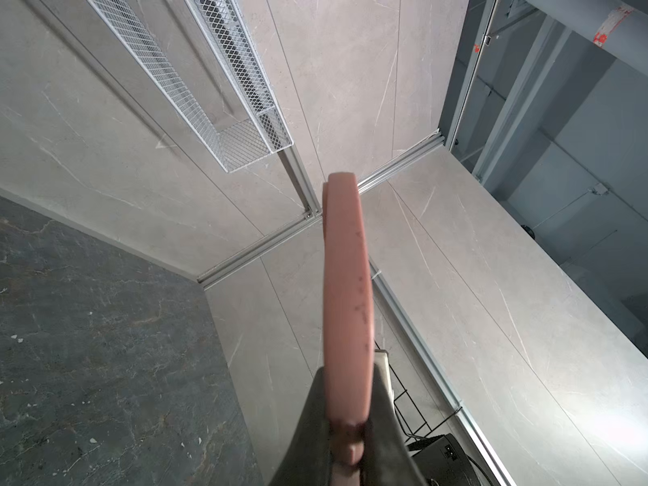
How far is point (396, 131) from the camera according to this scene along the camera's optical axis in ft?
2.684

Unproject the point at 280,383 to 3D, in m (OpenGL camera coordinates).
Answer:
(-0.115, -0.363, -0.780)

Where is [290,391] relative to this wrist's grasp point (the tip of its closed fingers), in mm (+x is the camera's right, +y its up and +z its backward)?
(-96, -329, -670)

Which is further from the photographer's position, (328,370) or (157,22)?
(157,22)

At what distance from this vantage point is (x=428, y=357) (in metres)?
0.695

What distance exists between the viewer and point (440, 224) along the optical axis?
833 millimetres

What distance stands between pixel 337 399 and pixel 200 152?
60.4cm

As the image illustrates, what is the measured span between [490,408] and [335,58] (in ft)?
2.720

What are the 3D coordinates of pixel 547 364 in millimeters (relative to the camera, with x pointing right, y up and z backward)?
(557, -283, -638)

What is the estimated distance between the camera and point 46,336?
1.286 feet

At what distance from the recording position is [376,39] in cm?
54.9

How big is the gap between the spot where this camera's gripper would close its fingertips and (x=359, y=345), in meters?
0.038

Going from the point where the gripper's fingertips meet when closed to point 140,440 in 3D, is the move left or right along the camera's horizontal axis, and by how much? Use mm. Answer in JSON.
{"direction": "left", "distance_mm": 274}

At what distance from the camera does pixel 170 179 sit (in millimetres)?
589

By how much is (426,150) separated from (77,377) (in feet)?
3.242

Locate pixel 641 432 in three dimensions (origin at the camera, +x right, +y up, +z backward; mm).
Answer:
(702, -393, -553)

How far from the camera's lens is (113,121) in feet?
1.516

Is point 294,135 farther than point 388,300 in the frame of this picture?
No

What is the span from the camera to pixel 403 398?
2.248 ft

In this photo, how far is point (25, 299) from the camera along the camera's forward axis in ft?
1.288

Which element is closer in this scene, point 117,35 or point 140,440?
point 117,35

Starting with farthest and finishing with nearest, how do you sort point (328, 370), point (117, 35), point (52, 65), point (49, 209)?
point (49, 209)
point (52, 65)
point (117, 35)
point (328, 370)

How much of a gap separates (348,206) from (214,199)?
66.5cm

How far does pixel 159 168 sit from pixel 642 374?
115.1cm

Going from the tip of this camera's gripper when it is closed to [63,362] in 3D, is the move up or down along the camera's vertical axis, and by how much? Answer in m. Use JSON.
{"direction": "down", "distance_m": 0.099}

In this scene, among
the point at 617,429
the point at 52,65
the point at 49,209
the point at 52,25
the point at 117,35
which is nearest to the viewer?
the point at 117,35

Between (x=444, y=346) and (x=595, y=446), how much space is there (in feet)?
1.165
